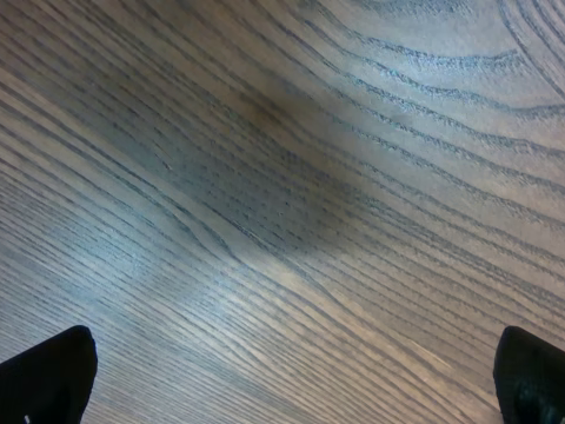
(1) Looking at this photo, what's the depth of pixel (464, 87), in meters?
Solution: 0.143
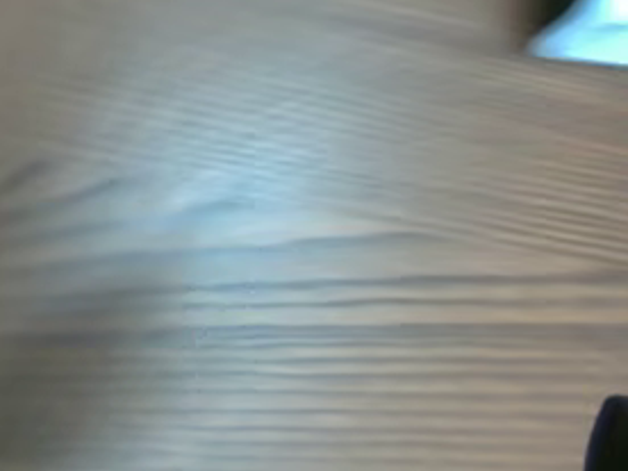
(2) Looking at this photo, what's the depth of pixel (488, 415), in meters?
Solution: 0.353
